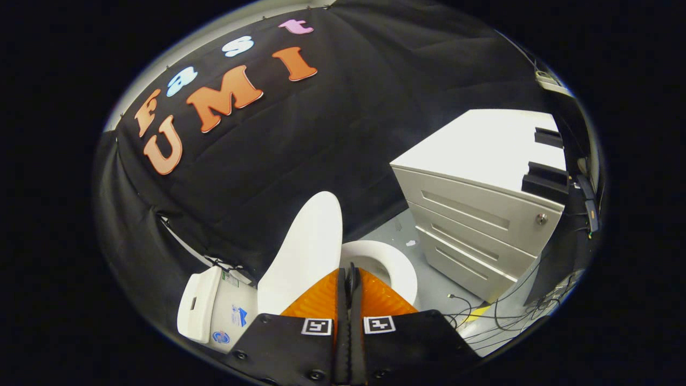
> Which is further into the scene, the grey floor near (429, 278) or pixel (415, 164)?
grey floor near (429, 278)
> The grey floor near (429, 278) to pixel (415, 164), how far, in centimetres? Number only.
90.5
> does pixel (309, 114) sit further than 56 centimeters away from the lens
yep
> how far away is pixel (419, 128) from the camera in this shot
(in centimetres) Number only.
122.4
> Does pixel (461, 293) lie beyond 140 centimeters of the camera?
nope
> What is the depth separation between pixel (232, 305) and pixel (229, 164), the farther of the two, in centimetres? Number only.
54.5
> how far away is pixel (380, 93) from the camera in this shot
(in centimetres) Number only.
100.8
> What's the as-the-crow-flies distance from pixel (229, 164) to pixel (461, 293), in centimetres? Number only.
165.1
